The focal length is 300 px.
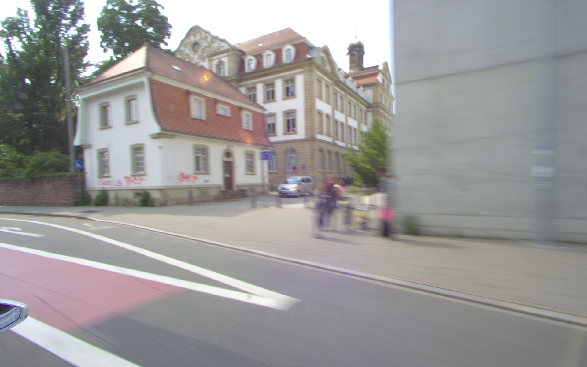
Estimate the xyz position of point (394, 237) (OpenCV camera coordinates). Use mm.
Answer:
(2496, 1153, 7426)

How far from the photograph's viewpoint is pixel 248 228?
9.75 m

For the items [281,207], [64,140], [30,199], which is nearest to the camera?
[281,207]

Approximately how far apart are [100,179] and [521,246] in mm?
24315

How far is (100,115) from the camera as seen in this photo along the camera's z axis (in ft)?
70.1

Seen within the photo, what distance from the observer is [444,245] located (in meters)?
6.60

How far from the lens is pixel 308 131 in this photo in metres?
36.9

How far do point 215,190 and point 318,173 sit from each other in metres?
18.3

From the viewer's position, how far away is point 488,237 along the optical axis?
6968 millimetres

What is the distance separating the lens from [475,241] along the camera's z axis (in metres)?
6.79

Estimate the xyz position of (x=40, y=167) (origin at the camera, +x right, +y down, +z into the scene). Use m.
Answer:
(-20.42, -1.67, 24.20)

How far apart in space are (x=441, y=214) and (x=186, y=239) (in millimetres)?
6933

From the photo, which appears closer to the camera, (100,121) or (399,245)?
(399,245)

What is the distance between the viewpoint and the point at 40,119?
3181 centimetres

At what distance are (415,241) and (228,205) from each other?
11.7 meters

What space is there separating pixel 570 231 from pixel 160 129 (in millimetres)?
18238

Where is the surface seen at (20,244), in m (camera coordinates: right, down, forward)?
(-7.18, 1.40, 7.90)

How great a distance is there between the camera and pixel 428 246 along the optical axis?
661 centimetres

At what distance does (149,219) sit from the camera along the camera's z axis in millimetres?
12958

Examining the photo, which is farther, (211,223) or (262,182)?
(262,182)

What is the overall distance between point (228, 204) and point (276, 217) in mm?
7161

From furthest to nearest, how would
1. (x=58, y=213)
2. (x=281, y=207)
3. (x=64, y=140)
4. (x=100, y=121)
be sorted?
(x=64, y=140) → (x=100, y=121) → (x=58, y=213) → (x=281, y=207)
